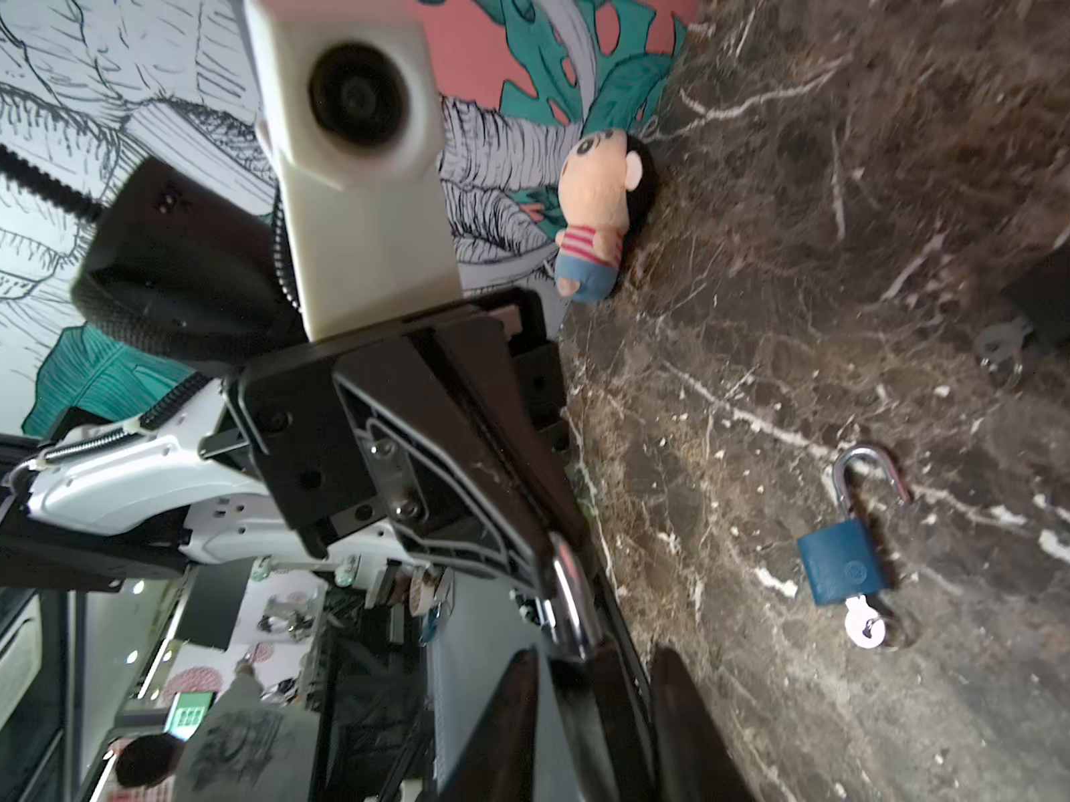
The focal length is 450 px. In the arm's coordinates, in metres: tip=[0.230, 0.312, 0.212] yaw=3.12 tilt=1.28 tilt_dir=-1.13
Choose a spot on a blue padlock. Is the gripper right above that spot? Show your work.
Blue padlock: at (837, 553)
Where the gripper would land: (978, 690)
Error right in the picture ~ -0.034 m
Error up in the picture ~ 0.060 m
Picture right, in the arm's axes = (cos(yaw), sin(yaw)) = (cos(3.12), sin(3.12)) = (-1.000, 0.022)
Picture up, in the arm's axes = (-sin(yaw), cos(yaw)) = (-0.022, -1.000)
Move = error right * picture right + error up * picture up = -0.034 * (-1.000, 0.022) + 0.060 * (-0.022, -1.000) = (0.033, -0.061) m
New position = tip + move = (0.230, 0.312) + (0.033, -0.061) = (0.263, 0.251) m
Length of the move = sqrt(0.033**2 + (-0.061)**2) = 0.069 m
Lined up (within 0.02 m)? 0.069 >= 0.02, so no
